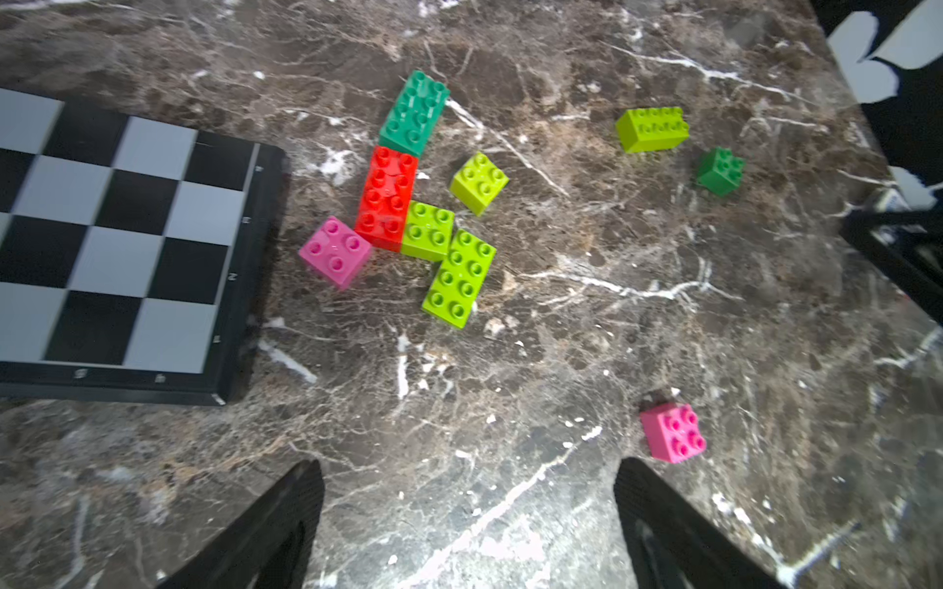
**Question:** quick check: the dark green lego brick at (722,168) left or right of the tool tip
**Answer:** right

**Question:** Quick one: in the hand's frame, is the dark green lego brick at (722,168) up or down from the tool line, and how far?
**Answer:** 3.8 centimetres up

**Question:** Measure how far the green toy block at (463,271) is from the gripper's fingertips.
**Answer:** 15.5 centimetres

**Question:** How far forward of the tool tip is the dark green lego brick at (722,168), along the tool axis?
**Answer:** 27.4 centimetres

